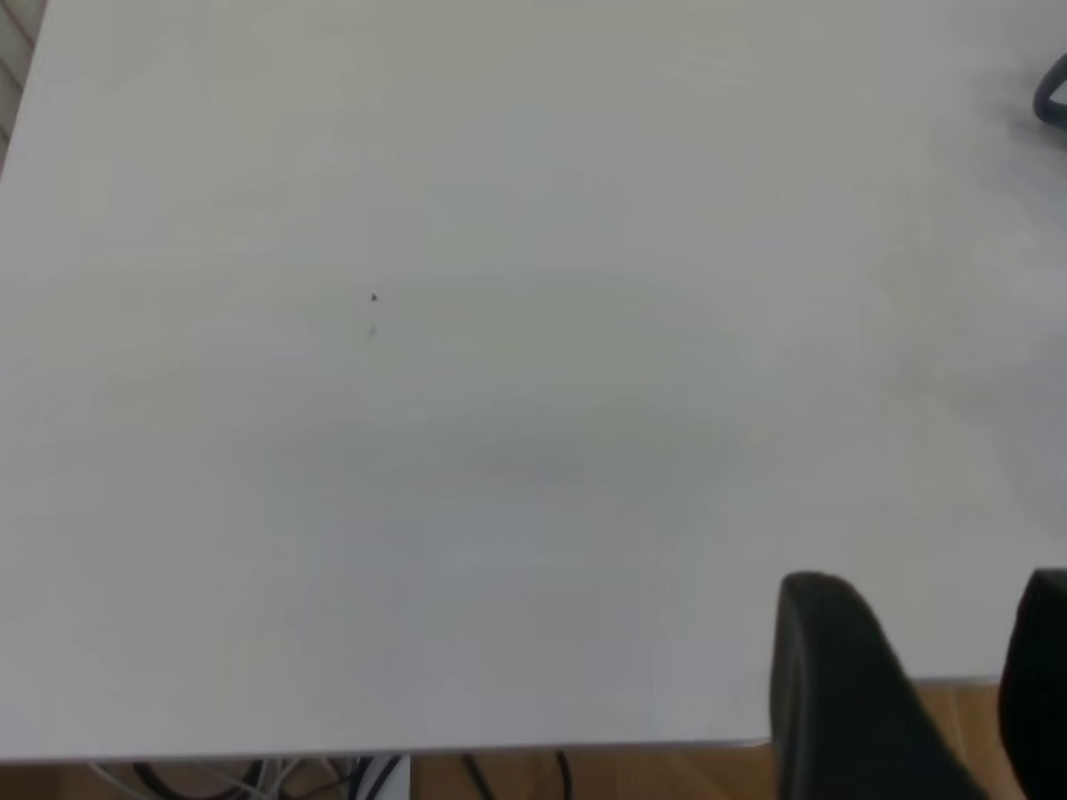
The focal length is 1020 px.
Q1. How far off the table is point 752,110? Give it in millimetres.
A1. Its height is 0 mm.

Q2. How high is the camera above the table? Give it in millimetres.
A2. The camera is at 471 mm.

